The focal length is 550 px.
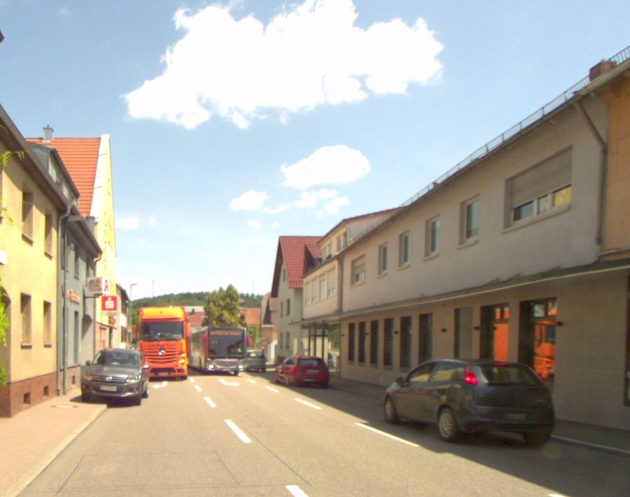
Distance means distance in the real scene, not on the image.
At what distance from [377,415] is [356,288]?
1451 centimetres

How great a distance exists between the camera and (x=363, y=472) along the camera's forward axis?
24.4 feet

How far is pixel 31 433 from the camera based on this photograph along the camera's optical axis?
31.2ft

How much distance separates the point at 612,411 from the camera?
12041 mm

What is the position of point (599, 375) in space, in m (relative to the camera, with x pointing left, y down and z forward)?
(-5.36, 2.63, 12.49)

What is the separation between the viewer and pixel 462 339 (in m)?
18.6

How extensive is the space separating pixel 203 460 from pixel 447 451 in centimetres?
440

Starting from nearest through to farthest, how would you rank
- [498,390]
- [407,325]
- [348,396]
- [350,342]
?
[498,390]
[348,396]
[407,325]
[350,342]

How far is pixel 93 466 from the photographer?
7154mm

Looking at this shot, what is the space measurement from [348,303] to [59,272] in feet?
58.3

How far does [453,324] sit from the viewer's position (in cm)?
1872

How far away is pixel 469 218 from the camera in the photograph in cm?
1902

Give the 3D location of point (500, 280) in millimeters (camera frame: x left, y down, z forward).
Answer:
(-4567, 1007, 16390)

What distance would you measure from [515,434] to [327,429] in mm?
3731

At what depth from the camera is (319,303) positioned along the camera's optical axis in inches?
1444

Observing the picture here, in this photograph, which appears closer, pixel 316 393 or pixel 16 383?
pixel 16 383

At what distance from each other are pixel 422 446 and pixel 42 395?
9784mm

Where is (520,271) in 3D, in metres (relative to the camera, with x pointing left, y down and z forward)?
(-4.75, 0.72, 15.51)

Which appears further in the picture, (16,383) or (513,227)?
(513,227)

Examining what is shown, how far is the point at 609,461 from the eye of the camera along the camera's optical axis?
9832mm

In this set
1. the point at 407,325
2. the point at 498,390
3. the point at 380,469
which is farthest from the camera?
the point at 407,325

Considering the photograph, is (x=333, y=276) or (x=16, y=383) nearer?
(x=16, y=383)

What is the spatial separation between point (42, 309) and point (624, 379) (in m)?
13.1
